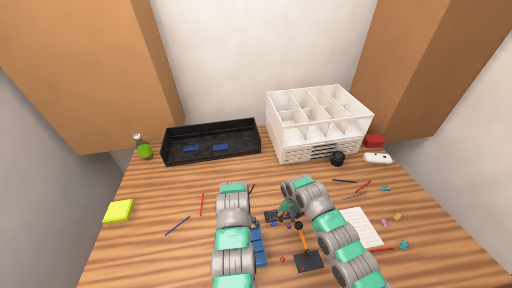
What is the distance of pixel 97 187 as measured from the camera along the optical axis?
1897 millimetres

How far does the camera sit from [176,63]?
1684 mm

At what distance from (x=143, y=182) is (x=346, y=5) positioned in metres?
2.12

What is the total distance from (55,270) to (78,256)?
8.04 inches

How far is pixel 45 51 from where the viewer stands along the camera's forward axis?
113.7 cm

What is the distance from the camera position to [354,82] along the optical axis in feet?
5.88

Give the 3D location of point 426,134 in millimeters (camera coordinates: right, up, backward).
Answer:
(1459, 81, -1659)

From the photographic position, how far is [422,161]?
1.82 metres

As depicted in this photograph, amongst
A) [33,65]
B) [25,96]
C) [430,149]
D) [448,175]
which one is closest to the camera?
[33,65]

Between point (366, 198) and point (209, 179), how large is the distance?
1.02 m

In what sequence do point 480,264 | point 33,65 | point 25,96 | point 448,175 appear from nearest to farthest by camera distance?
point 480,264, point 33,65, point 25,96, point 448,175

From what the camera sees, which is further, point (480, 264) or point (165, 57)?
point (165, 57)

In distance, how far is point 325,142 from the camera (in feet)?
4.45

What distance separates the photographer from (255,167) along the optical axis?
1.41 meters

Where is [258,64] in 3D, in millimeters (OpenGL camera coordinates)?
(23, 746, -1818)

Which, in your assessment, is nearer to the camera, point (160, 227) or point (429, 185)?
point (160, 227)

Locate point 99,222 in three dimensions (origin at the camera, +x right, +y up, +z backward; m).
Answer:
(-1.500, -0.752, -1.858)

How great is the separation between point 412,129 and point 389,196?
29.00 inches

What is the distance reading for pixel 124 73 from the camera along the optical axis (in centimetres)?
128.8

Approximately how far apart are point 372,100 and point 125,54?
72.30 inches

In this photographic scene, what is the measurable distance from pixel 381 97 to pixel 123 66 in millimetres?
1858

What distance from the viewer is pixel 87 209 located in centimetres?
173.5
